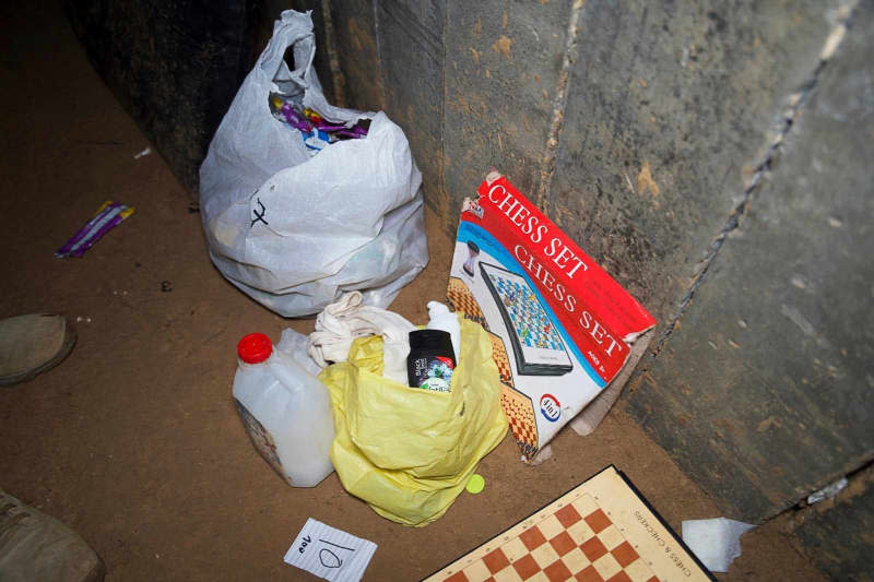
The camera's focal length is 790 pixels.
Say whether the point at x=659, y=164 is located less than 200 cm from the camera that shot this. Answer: yes
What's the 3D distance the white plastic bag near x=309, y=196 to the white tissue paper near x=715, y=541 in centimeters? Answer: Roughly 72.3 cm.
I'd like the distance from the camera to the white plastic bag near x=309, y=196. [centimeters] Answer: It's roughly 112.0 cm from the lens.
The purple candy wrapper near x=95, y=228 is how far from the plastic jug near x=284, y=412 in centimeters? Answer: Around 63.0 cm.
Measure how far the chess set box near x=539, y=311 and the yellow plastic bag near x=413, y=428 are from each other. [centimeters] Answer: Roughly 23.8 cm in a straight line.
